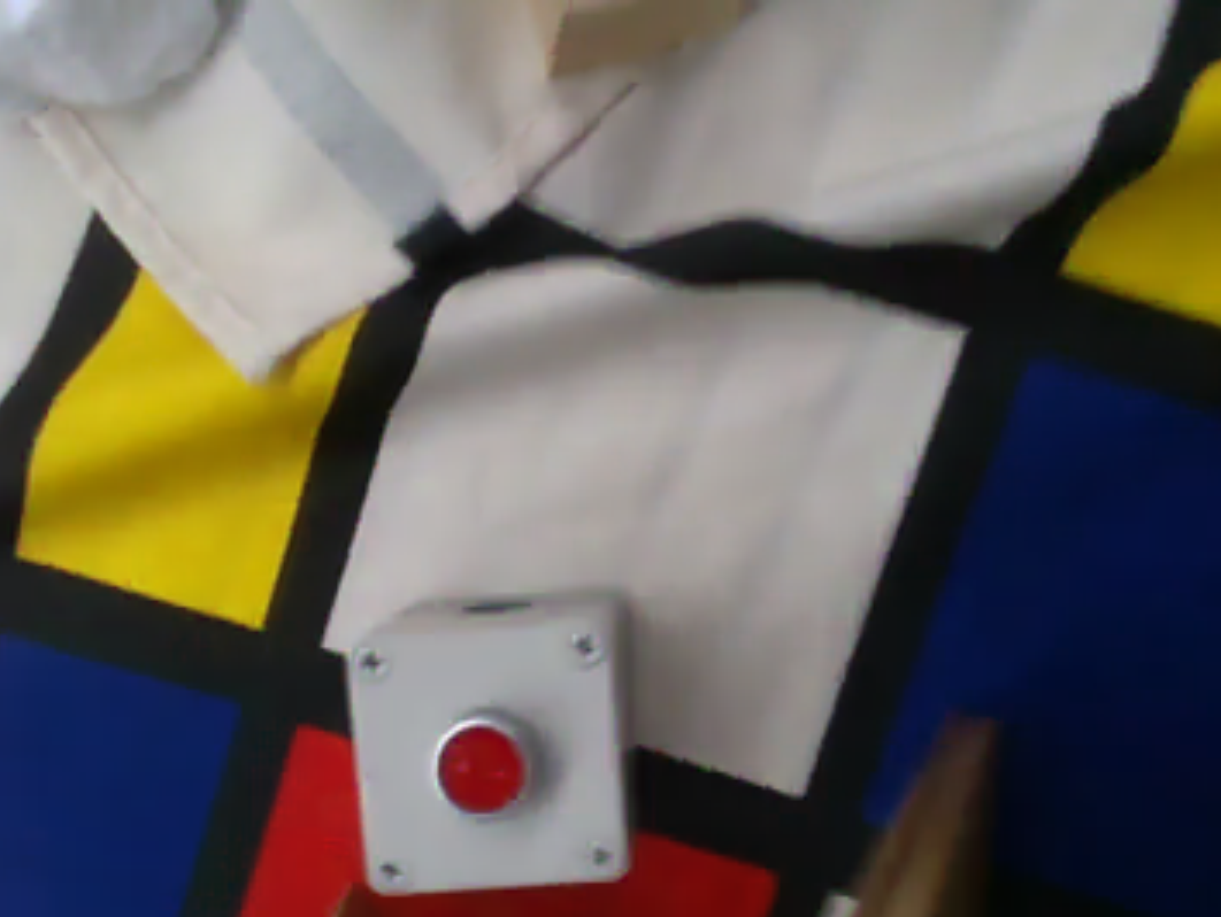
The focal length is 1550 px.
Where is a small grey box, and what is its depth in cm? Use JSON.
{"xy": [512, 667], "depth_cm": 37.3}
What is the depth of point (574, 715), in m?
0.374
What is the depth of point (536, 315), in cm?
40.1
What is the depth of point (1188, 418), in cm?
38.8
